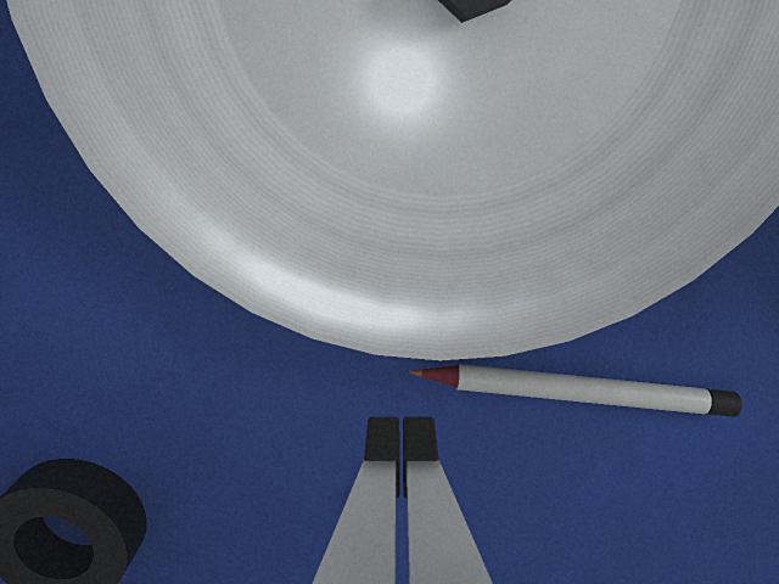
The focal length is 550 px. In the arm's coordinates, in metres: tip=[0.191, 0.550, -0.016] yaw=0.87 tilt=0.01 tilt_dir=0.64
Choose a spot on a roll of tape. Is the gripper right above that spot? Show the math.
Roll of tape: pixel (76, 503)
Going straight down, the gripper lands at: (398, 339)
Error right in the picture ≈ -0.127 m
Error up in the picture ≈ -0.060 m
Picture right, in the arm's axes = (cos(yaw), sin(yaw)) = (cos(0.87), sin(0.87)) = (0.645, 0.764)
Picture up, in the arm's axes = (-sin(yaw), cos(yaw)) = (-0.764, 0.645)
Move = error right × picture right + error up × picture up = -0.127 × (0.645, 0.764) + (-0.060) × (-0.764, 0.645) = (-0.036, -0.136) m
Target = tip + move = (0.191, 0.550) + (-0.036, -0.136) = (0.155, 0.414) m
Length of the move = √((-0.036)² + (-0.136)²) = 0.141 m
Lined up (within 0.02 m)? 0.141 ≥ 0.02, so no
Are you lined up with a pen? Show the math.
Pen: pixel (586, 389)
Going straight down, the gripper lands at: (398, 339)
Error right in the picture ≈ 0.072 m
Error up in the picture ≈ -0.018 m
Picture right, in the arm's axes = (cos(yaw), sin(yaw)) = (cos(0.87), sin(0.87)) = (0.645, 0.764)
Picture up, in the arm's axes = (-sin(yaw), cos(yaw)) = (-0.764, 0.645)
Move = error right × picture right + error up × picture up = 0.072 × (0.645, 0.764) + (-0.018) × (-0.764, 0.645) = (0.060, 0.043) m
Target = tip + move = (0.191, 0.550) + (0.060, 0.043) = (0.251, 0.593) m
Length of the move = √(0.060² + 0.043²) = 0.074 m
Lined up (within 0.02 m)? 0.074 ≥ 0.02, so no
